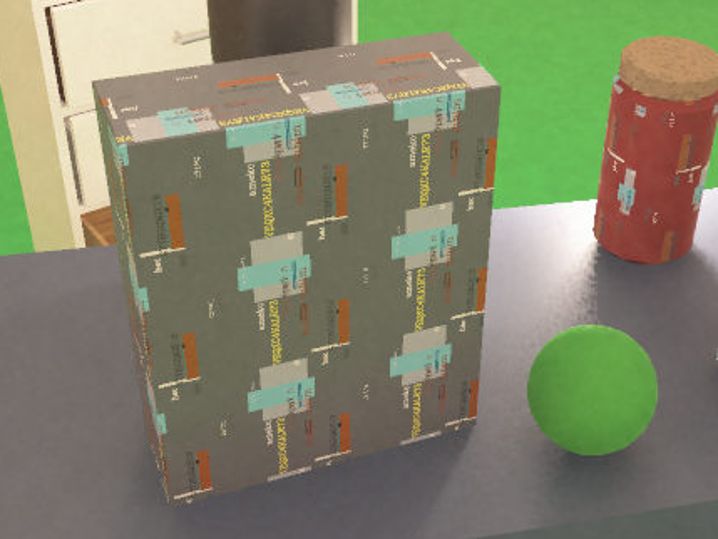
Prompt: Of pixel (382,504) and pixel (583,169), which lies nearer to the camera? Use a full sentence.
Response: Of pixel (382,504) and pixel (583,169), the one in front from the camera's view is pixel (382,504).

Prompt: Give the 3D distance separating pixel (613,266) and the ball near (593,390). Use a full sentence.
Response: As the crow flies, pixel (613,266) to the ball near (593,390) is 19.4 centimeters.

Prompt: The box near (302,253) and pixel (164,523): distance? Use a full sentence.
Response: Pixel (164,523) lies at a distance from the box near (302,253) of about 15.4 centimeters.

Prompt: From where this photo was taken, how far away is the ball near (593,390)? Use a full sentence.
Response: The estimated depth of the ball near (593,390) from the camera is 55.4 centimeters.

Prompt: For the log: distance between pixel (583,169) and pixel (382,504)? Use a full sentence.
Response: Measured point to point, pixel (583,169) and pixel (382,504) are 244.2 centimeters apart.

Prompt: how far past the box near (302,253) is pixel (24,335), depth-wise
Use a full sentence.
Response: Seen from the camera, pixel (24,335) lies further off than the box near (302,253) by about 16.8 centimeters.

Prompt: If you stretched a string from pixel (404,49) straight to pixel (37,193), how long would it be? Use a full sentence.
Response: The real-world distance between pixel (404,49) and pixel (37,193) is approximately 150.5 centimeters.

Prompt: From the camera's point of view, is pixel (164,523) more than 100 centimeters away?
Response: Nope

